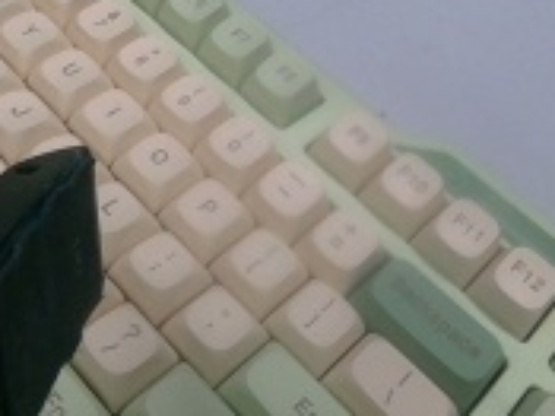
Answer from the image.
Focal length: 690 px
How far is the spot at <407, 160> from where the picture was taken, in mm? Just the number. 185
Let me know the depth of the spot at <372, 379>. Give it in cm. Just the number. 15
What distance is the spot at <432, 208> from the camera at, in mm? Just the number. 181
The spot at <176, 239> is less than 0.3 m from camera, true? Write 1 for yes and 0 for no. 1
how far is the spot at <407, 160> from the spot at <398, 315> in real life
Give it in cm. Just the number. 5
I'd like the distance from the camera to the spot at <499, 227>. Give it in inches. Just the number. 7
